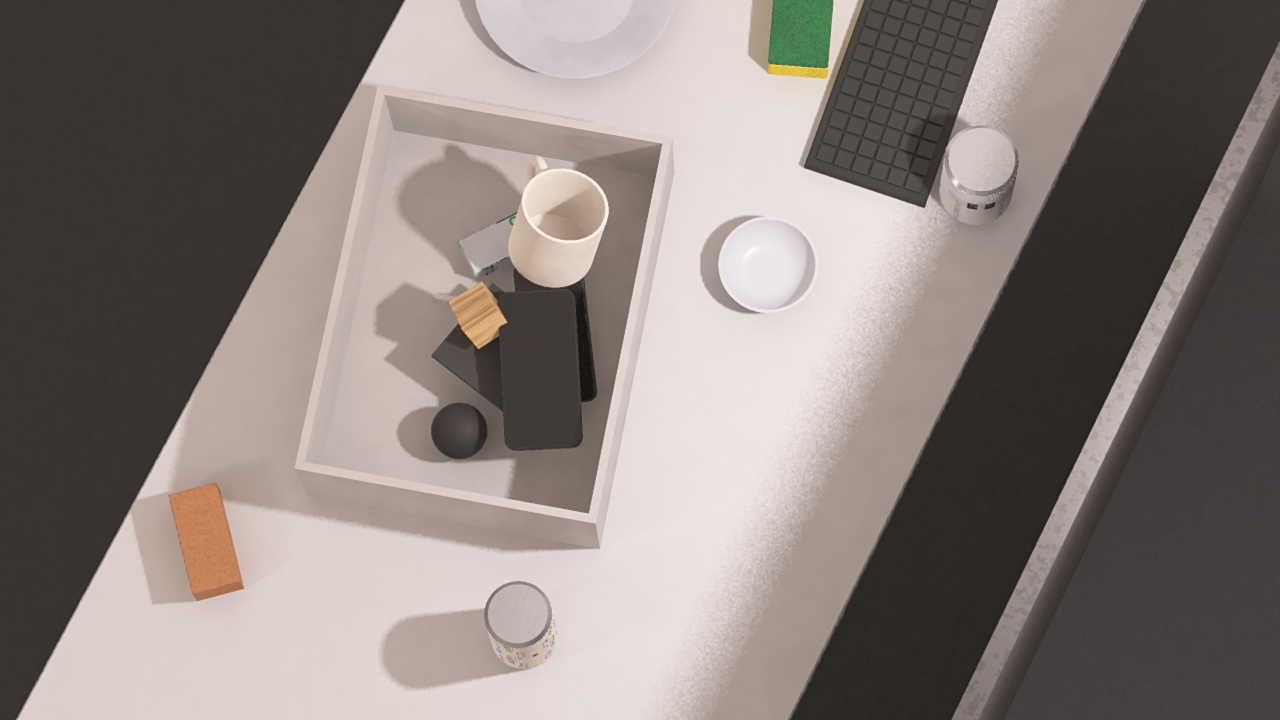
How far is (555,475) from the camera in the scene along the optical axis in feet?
13.30

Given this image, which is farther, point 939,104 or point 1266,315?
point 1266,315

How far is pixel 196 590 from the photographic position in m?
4.00

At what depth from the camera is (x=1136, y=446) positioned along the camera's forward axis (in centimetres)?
490.5

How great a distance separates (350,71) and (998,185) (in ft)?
4.20

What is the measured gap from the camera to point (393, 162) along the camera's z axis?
413.9 centimetres

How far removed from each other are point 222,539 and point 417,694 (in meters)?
0.25

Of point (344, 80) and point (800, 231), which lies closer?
point (800, 231)

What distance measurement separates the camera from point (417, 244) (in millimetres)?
4117

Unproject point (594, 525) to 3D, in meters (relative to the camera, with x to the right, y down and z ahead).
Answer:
(-0.044, 0.161, 3.930)

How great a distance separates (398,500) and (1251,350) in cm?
136.9

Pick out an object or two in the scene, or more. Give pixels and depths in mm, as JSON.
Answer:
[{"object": "mug", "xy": [557, 225], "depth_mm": 4063}]

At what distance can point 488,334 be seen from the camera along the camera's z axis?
4009mm

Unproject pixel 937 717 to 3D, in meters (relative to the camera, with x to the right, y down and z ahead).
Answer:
(0.356, 0.428, 4.828)

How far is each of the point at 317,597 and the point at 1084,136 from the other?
4.614 feet

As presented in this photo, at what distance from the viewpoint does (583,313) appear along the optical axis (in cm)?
405.2

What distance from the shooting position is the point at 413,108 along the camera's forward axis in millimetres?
4061
